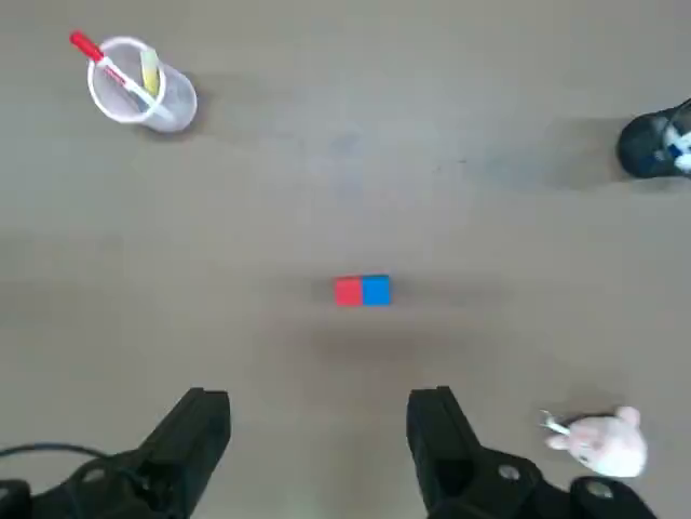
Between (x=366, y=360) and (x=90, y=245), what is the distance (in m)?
0.43

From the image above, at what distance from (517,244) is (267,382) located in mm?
403

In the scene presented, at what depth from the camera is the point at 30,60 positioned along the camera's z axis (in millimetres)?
559

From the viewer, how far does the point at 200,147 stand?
0.57 meters

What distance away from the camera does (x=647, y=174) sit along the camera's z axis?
51.8 centimetres

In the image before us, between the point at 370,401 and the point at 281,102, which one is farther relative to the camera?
the point at 370,401

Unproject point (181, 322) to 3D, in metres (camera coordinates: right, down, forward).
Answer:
(-0.242, 0.085, 0.604)

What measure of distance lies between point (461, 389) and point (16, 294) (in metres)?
0.67

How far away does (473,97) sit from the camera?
53.7 centimetres

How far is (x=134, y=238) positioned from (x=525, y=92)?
1.853ft

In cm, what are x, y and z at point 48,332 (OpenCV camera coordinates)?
(-44.9, 10.2, 61.8)

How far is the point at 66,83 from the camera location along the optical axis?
562 mm

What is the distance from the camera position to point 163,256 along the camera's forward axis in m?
0.59

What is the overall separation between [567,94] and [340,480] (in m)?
0.62

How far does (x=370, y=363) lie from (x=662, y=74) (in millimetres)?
531

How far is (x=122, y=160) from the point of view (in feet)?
1.88

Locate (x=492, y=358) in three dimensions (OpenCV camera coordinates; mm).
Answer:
(203, 133, 587)

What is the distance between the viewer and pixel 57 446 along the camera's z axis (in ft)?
2.10

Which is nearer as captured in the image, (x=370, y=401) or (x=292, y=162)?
(x=292, y=162)

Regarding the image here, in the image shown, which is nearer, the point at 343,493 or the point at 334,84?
the point at 334,84

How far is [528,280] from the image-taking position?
568 mm
